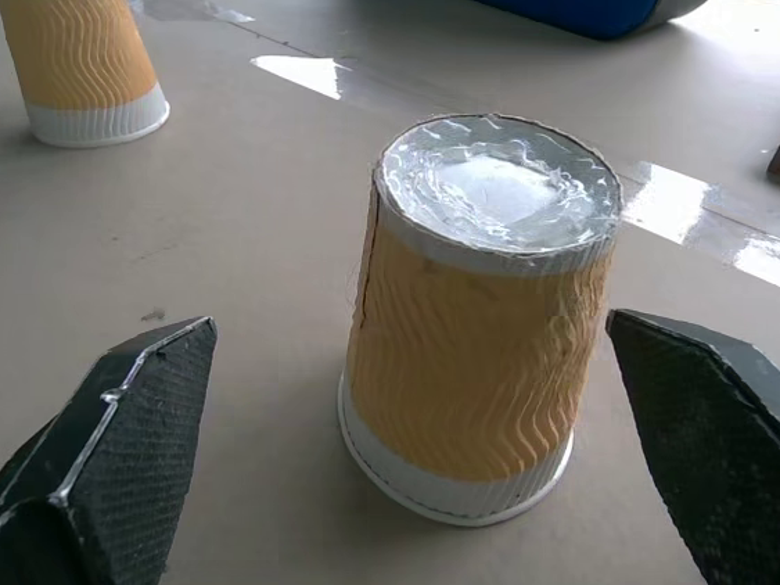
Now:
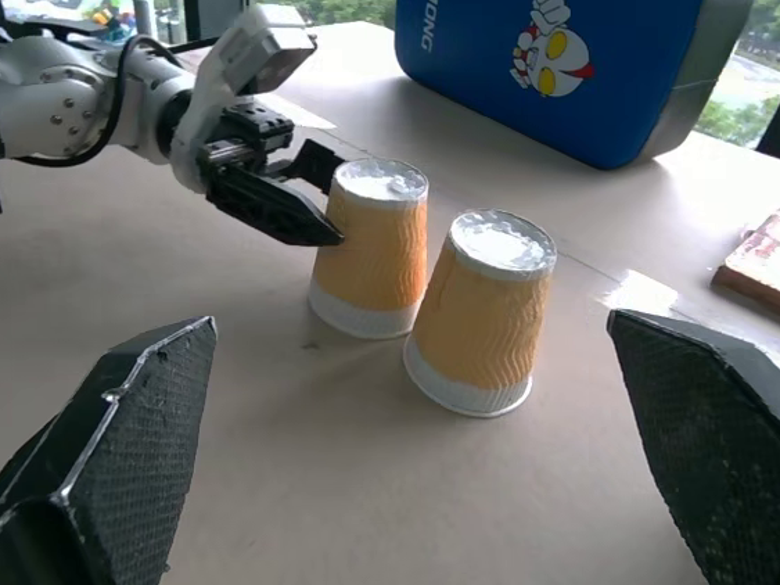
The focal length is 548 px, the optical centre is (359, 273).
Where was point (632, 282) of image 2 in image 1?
[659, 182]
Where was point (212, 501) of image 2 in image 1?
out of view
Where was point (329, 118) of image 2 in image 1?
[245, 11]
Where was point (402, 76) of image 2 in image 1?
out of view
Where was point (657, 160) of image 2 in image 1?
[676, 22]
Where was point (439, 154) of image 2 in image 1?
[389, 40]
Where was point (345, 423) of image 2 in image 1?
hidden
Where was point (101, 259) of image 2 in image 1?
out of view
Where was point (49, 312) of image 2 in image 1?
out of view
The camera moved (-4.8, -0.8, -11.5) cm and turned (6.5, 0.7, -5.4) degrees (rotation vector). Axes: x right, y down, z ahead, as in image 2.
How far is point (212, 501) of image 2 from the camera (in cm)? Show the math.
In image 1: out of view, so can't triangulate
Depth ~ 23.1 cm
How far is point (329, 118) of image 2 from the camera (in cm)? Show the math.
In image 1: (245, 11)
Lens distortion: small
With the camera's turn undone = (245, 11) rotated by (-6.5, -0.7, 5.4) degrees = (265, 74)
Disparity in x = 265 - 329 = -64 px
Pixels from centre = 265 - 359 = -94 px
Depth = (focal length * move right - pixels from centre * move ahead) / disparity = (548 * (-4.8) - (-94) * (-11.5)) / (-64) = (-2630.4 - 1081) / (-64) = -3711.4 / (-64) = 58.0 cm
